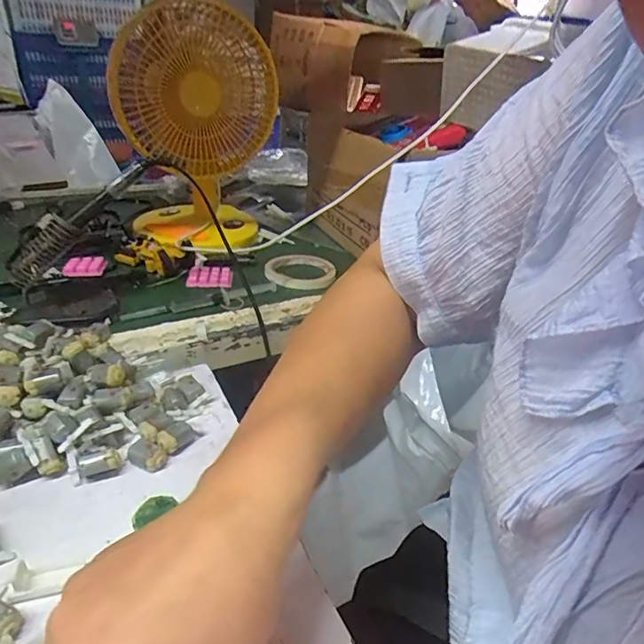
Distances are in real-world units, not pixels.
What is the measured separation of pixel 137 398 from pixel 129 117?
1.261 feet

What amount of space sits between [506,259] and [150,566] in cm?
24.2

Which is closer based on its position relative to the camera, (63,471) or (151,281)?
(63,471)

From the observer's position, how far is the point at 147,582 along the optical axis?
187mm

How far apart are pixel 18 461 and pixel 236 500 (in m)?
0.249

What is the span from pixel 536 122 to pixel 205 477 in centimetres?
24.7

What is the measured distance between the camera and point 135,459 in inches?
15.61

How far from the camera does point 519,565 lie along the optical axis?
0.263 m

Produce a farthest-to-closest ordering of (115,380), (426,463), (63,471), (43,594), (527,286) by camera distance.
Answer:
(426,463) → (115,380) → (63,471) → (43,594) → (527,286)

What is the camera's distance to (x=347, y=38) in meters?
1.785

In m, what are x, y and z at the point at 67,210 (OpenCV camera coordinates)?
(-0.446, -0.195, 0.881)

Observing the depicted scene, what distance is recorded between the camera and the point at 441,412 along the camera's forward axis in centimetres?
71.8

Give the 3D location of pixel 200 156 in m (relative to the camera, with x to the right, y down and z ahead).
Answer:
(-0.170, -0.230, 0.698)

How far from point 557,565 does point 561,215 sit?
16.1cm

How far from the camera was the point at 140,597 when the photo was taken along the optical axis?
0.183 metres

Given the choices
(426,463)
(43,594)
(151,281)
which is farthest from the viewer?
(426,463)

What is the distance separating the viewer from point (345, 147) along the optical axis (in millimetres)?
736

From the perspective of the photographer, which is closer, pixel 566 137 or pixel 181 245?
pixel 566 137

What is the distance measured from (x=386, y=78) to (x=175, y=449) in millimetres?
1472

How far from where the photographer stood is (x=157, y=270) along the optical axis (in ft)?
2.226

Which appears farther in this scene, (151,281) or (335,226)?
(335,226)

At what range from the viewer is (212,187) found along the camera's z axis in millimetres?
776

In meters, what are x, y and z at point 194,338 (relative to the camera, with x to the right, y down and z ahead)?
(-0.137, 0.018, 0.539)
